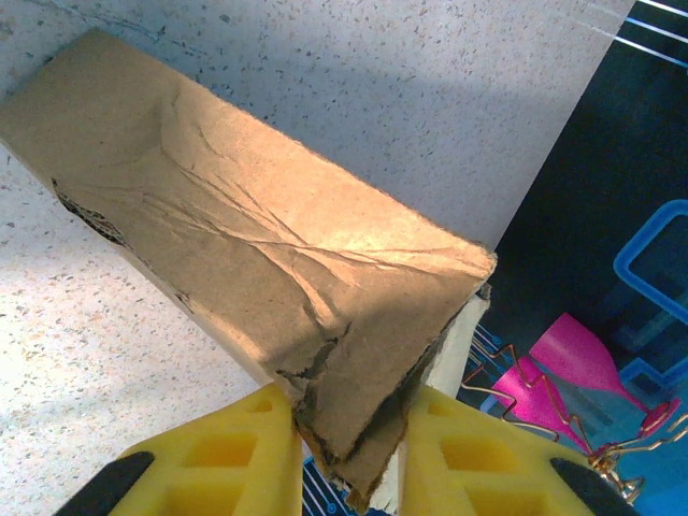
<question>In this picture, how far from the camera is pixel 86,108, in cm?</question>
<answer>It's roughly 12.8 cm from the lens.</answer>
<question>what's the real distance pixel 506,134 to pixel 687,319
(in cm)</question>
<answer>I'd say 33.1 cm.</answer>
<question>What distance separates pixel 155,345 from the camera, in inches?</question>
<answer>Somewhere near 11.2 in.</answer>
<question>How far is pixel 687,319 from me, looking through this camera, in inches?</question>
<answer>I'd say 19.8 in.</answer>
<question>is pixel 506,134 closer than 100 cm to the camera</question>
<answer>Yes.</answer>
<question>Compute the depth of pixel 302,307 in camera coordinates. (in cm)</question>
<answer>It's about 8.8 cm away.</answer>
